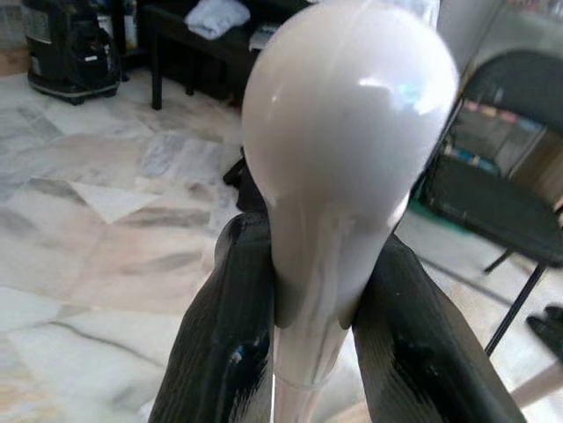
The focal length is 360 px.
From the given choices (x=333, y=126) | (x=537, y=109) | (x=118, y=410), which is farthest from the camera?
(x=537, y=109)

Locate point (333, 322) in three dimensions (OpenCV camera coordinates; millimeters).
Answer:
(11, 25, 81)

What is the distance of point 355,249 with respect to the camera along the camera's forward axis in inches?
2.57

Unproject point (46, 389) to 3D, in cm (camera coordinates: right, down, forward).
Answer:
(-51.7, 38.1, 76.5)

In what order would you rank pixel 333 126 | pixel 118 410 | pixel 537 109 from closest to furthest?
1. pixel 333 126
2. pixel 118 410
3. pixel 537 109

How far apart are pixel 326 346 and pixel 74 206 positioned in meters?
1.205

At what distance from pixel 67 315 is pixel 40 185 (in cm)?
49.4

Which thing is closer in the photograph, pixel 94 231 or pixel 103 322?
pixel 103 322

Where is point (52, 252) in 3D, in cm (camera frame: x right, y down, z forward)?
(-63.5, 11.0, 96.1)

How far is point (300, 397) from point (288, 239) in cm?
7.3

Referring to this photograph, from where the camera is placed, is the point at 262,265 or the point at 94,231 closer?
the point at 262,265

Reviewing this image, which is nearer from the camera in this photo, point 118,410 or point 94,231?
point 118,410

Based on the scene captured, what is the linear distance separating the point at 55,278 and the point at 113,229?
0.675ft

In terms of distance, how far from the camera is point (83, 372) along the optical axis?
2.607 ft

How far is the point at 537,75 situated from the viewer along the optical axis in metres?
0.961

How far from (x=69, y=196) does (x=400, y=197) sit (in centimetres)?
127.6

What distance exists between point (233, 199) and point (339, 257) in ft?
4.112

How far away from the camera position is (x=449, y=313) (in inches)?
2.45

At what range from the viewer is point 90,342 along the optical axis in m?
0.833

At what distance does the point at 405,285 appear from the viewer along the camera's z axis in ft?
0.215

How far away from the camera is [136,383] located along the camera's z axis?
798 mm

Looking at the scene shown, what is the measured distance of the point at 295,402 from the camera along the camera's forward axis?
116 millimetres

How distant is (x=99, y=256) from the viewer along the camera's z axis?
98.7cm
